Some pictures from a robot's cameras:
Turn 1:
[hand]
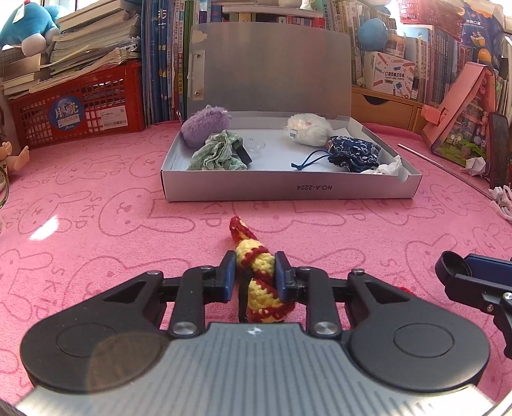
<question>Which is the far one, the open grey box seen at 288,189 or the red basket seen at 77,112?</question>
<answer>the red basket</answer>
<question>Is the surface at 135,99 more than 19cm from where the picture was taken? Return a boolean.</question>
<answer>true</answer>
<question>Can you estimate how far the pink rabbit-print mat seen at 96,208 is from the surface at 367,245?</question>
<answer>27.3cm</answer>
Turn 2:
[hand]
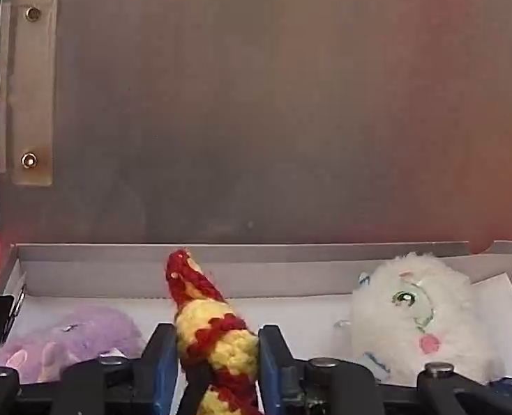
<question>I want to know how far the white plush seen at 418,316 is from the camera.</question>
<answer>22.0cm</answer>
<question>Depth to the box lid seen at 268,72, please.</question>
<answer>26.3cm</answer>
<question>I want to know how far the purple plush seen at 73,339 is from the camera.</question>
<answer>15.4cm</answer>
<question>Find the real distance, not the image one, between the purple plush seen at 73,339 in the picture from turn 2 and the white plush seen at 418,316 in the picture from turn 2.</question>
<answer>14.6cm</answer>
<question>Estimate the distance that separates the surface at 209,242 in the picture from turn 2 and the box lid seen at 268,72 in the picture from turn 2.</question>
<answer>9.5cm</answer>
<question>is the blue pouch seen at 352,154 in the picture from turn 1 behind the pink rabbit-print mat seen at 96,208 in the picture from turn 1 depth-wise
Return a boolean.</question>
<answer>true</answer>
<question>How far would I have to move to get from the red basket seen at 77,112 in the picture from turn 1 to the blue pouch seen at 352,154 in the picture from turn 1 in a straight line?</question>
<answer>52.3cm</answer>
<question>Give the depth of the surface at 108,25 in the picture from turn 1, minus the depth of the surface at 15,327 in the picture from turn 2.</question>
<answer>6.3cm</answer>
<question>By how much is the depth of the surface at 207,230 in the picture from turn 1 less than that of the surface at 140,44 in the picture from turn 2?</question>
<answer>4.3cm</answer>
